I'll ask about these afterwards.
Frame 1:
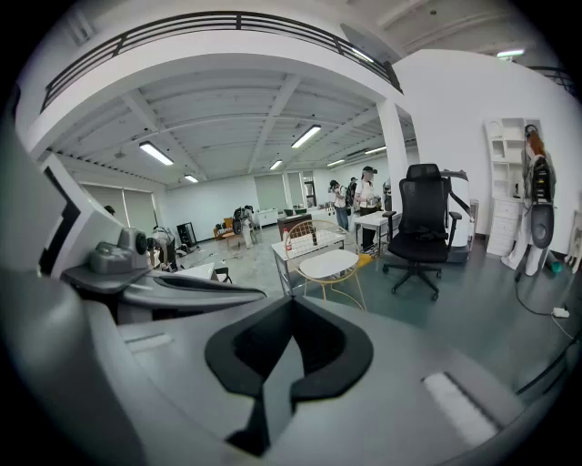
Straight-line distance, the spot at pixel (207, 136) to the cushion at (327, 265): 3.30 meters.
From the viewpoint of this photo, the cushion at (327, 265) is 0.88 meters away.
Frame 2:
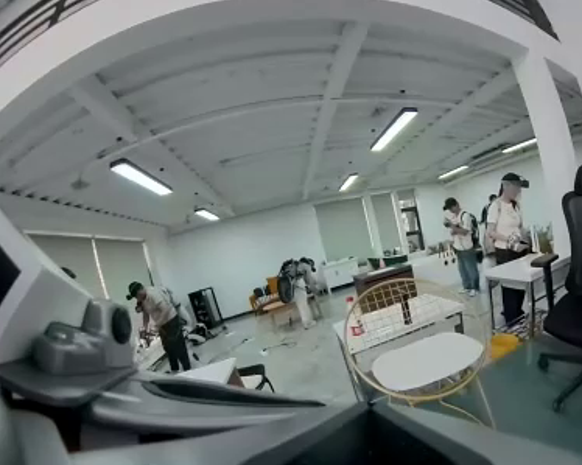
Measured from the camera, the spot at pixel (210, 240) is 5.76 meters away.
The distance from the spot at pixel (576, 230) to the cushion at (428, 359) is 1.07 meters.
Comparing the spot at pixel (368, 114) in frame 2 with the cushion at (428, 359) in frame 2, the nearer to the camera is the cushion at (428, 359) in frame 2.
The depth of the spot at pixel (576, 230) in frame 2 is 0.63 meters.
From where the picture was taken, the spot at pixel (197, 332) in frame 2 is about 5.04 meters away.
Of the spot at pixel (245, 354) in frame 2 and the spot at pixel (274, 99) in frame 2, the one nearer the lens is the spot at pixel (274, 99) in frame 2.
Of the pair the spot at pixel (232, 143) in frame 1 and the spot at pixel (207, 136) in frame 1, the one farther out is the spot at pixel (232, 143) in frame 1.
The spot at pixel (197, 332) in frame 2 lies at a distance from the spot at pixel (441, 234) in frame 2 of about 5.83 meters.
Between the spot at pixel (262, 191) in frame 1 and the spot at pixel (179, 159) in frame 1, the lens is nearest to the spot at pixel (179, 159) in frame 1.
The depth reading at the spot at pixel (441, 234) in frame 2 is 4.44 meters.
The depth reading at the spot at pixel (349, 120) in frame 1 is 2.57 meters.
